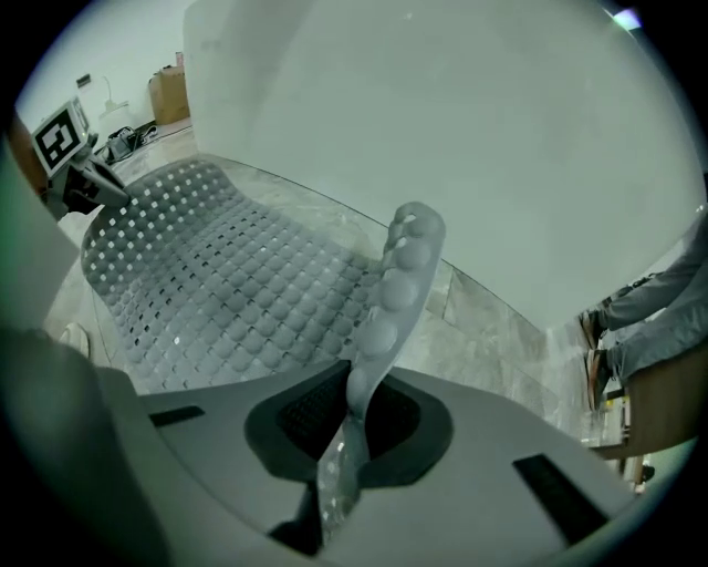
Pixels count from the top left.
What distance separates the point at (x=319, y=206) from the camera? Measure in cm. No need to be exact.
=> 34 cm
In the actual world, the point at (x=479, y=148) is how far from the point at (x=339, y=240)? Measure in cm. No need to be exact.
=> 28 cm
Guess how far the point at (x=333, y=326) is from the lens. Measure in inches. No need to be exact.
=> 8 in
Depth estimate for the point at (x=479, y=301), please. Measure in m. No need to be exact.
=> 0.31 m
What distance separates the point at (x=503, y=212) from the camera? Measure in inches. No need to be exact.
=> 9 in
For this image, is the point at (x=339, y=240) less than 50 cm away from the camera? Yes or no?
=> yes
